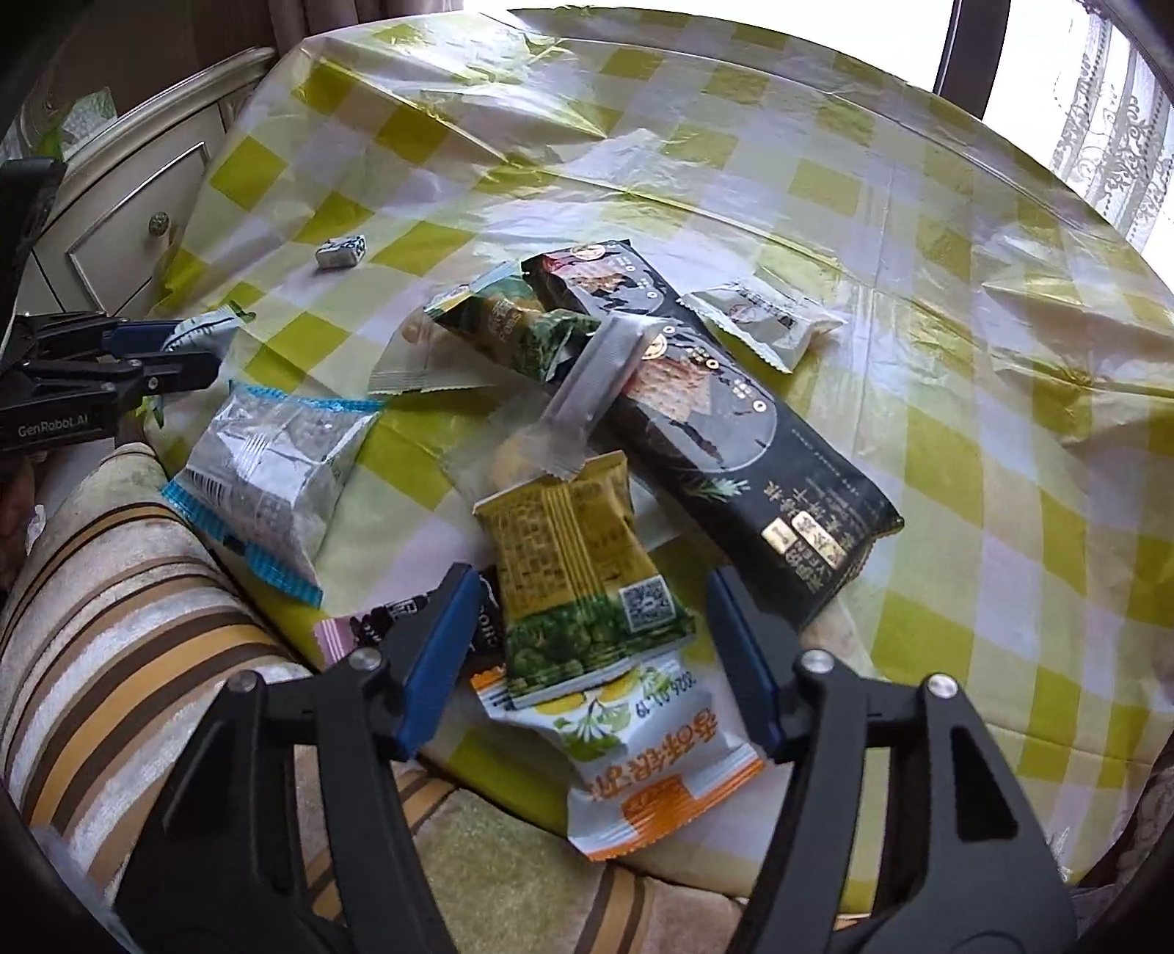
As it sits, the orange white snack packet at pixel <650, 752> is 3.2 centimetres tall.
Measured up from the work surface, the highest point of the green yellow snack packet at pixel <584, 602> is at 3.6 centimetres.
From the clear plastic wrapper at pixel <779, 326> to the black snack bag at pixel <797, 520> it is 10.9 centimetres.
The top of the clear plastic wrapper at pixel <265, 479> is 4.2 centimetres above the work surface.
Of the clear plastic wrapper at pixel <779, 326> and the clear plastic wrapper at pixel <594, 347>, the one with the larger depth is the clear plastic wrapper at pixel <779, 326>.
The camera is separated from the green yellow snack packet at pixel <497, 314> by 16.9 centimetres.
